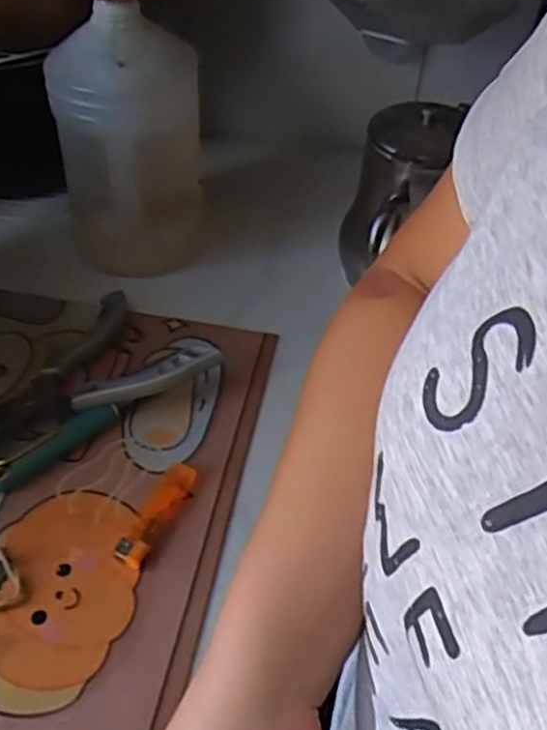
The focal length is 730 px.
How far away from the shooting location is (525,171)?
210 millimetres

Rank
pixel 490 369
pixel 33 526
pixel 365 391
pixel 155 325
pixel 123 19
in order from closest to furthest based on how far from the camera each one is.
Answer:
pixel 490 369
pixel 365 391
pixel 33 526
pixel 123 19
pixel 155 325

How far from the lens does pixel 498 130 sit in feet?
0.954

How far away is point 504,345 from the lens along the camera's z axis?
0.617ft

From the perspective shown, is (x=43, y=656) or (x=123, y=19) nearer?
(x=43, y=656)

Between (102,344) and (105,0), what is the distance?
293 mm

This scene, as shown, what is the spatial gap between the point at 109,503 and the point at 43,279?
26.7cm

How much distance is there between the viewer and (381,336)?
354mm

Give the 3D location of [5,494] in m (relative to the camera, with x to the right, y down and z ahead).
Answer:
(-0.198, 0.095, 0.539)

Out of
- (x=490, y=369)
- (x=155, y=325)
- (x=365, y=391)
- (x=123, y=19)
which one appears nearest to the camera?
(x=490, y=369)

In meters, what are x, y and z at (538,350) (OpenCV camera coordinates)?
(0.063, -0.004, 0.179)

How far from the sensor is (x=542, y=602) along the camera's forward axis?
0.566 feet

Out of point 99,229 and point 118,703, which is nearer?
point 118,703

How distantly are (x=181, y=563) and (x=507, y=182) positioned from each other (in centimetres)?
37.1

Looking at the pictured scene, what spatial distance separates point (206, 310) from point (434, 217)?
14.13 inches

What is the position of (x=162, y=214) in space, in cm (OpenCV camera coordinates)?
(-10.8, -14.7, 70.2)

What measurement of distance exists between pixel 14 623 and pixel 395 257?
332 mm

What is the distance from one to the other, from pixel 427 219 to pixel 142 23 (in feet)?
1.216

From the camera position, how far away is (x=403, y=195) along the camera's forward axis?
622 mm

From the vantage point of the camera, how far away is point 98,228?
0.686m

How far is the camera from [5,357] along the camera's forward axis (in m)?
0.636

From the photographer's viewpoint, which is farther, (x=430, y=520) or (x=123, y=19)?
(x=123, y=19)

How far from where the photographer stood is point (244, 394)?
0.624 meters
